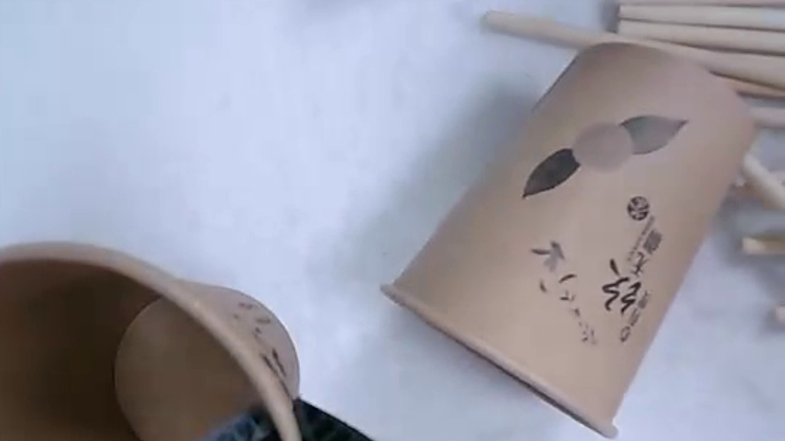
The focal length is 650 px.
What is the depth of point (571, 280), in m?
0.151
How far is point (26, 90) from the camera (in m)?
0.256
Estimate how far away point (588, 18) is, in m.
0.197
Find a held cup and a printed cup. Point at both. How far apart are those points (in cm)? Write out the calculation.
Held cup: pixel (38, 417), depth ≈ 17.1 cm
Printed cup: pixel (584, 231), depth ≈ 15.1 cm
Gap in the image plane ≈ 14.1 cm
Depth gap = 17.1 − 15.1 = 2.0 cm
Total distance = √(gap in the image plane² + depth gap²) = √(14.1² + 2.0²) = 14.2 cm
